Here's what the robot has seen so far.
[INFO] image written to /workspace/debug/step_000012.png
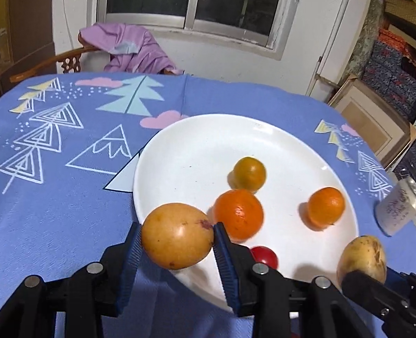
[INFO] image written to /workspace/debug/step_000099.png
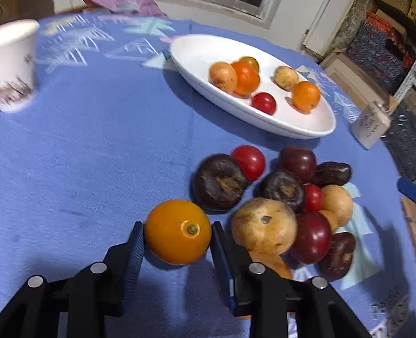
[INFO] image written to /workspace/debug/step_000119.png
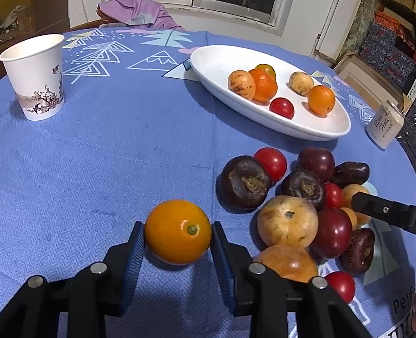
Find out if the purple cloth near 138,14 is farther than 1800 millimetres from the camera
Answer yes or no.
no
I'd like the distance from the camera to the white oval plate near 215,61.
321 millimetres
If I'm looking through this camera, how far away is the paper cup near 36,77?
141 millimetres
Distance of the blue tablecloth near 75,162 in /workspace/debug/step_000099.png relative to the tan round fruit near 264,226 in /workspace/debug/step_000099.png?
143 millimetres
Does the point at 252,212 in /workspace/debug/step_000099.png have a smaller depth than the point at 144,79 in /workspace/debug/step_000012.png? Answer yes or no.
yes
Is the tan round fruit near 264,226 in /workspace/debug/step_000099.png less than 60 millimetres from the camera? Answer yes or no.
no
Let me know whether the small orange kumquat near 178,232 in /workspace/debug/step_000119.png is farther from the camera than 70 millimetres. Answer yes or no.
yes
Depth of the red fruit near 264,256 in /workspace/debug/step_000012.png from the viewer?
153 millimetres
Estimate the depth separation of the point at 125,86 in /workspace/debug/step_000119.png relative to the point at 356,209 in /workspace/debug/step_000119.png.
82 millimetres
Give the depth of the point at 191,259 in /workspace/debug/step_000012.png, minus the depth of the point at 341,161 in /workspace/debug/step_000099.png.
-175 millimetres
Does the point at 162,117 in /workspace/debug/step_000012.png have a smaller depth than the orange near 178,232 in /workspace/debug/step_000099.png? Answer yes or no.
no
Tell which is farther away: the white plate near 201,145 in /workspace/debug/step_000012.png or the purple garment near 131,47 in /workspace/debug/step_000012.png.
the purple garment
